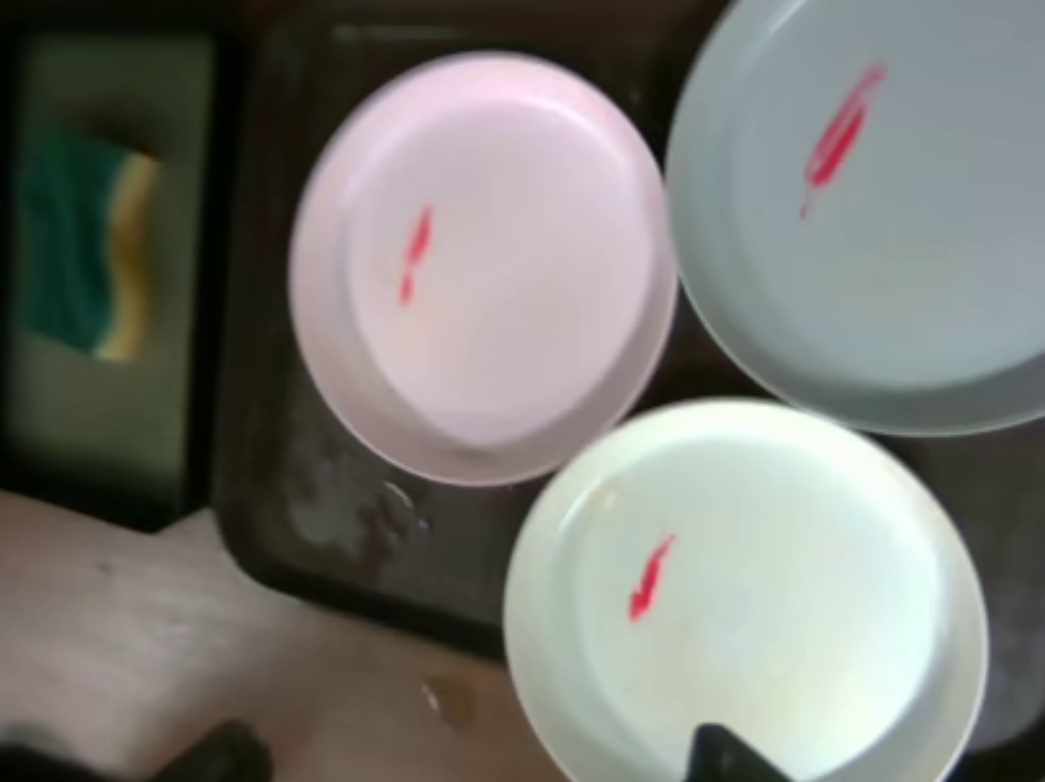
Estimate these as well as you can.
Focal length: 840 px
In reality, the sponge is 71 millimeters wide.
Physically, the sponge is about 114 millimeters in length.
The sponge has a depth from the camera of 448 millimeters.
